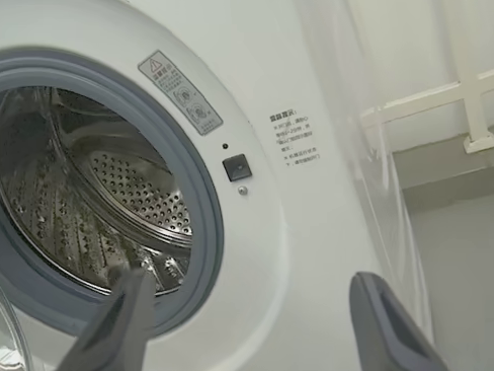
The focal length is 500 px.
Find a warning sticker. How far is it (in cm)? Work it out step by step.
Location: (158, 66)
Opposite edges: (148, 57), (215, 128)
Apparent size = sqrt((215 - 148)**2 + (128 - 57)**2) = 98 px
Real size ~ 7.9 cm
Distance = focal length * real size / apparent size = 500 * 7.9 / 98 = 40.3 cm
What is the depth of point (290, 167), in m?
0.403
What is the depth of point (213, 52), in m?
0.375
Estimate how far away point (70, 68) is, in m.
0.423
